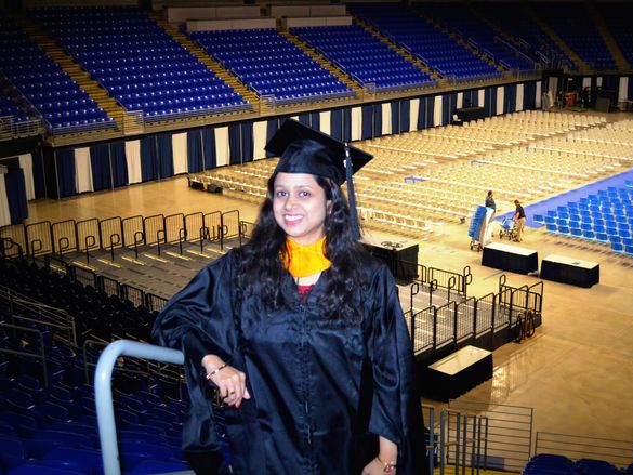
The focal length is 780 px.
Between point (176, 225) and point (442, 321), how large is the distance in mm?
9894

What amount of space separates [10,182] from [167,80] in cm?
1142

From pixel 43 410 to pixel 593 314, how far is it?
12116 mm

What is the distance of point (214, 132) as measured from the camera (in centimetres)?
3015

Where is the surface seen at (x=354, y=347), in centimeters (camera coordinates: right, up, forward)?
(16, -46, 322)

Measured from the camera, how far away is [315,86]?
35.5 m

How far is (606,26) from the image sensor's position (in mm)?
52596

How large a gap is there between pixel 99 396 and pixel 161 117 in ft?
89.4

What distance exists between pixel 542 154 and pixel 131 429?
90.3 feet

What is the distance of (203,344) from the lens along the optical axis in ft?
10.4

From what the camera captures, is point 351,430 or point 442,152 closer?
point 351,430

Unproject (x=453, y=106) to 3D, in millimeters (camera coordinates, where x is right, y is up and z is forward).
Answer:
(7267, 6927, 40862)

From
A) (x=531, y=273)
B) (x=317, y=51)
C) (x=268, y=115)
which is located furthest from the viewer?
(x=317, y=51)

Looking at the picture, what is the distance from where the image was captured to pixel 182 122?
29.5 m

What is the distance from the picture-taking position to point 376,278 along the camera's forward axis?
328cm

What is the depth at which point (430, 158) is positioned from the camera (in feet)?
103

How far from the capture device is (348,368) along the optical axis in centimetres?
323

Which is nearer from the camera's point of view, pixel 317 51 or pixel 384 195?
pixel 384 195

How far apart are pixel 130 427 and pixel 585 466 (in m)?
4.80

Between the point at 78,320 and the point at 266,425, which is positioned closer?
the point at 266,425

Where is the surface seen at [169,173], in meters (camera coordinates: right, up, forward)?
(-5.43, 2.36, 29.03)

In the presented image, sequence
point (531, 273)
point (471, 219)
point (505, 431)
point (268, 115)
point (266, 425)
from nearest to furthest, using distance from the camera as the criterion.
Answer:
1. point (266, 425)
2. point (505, 431)
3. point (531, 273)
4. point (471, 219)
5. point (268, 115)

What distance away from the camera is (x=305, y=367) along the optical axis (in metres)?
3.20
